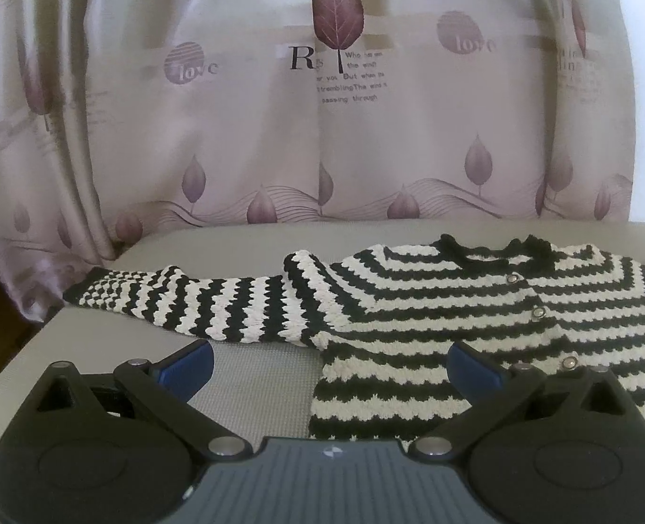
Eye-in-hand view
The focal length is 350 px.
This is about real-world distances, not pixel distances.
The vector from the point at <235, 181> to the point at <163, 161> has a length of 136 millimeters.
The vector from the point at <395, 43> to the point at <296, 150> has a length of 218 millimeters.
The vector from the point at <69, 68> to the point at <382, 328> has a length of 625 millimeters.
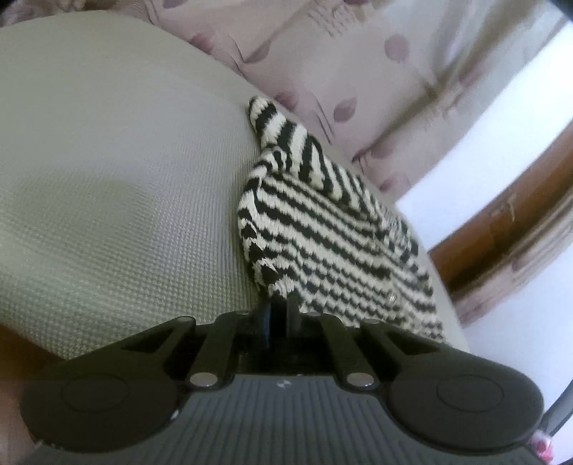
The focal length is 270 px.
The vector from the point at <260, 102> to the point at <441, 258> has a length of 1117 millimeters.
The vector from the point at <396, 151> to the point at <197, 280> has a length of 720 millimeters.
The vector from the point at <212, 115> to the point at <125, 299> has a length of 250 millimeters.
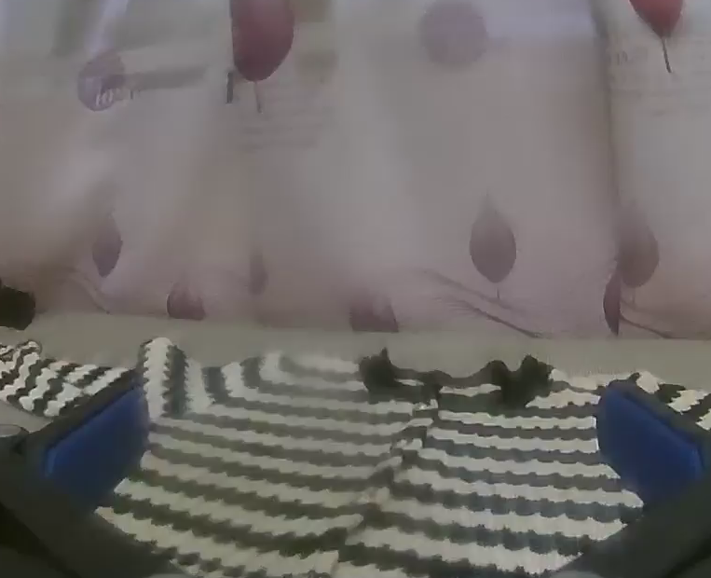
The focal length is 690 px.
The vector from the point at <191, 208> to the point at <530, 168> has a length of 406 millimeters.
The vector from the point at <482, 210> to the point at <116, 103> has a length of 479 millimeters.
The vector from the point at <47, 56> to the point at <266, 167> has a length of 361 millimeters.
